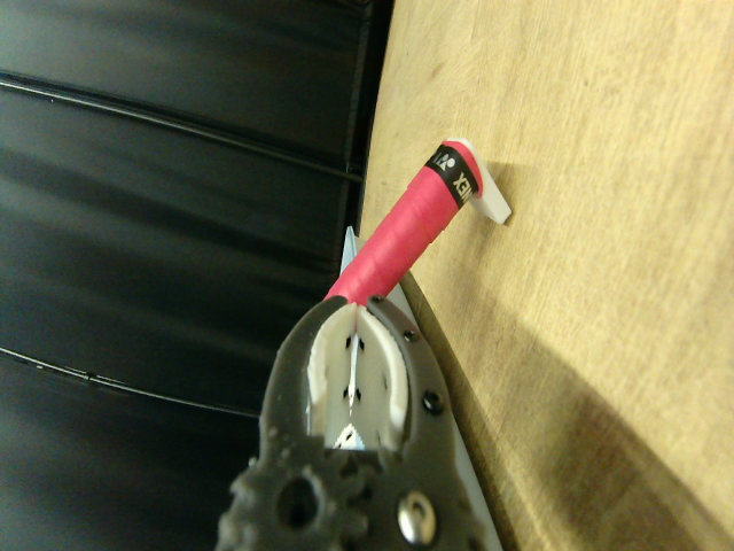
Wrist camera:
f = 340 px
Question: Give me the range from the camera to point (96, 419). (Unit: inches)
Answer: 26.6 inches.

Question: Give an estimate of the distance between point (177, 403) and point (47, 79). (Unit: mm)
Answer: 656 millimetres.

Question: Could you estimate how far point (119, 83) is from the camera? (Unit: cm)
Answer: 57.7 centimetres.

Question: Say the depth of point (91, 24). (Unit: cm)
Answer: 55.9 centimetres.

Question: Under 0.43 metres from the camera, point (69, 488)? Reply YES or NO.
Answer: NO.

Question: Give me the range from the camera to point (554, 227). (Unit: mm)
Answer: 101 millimetres.

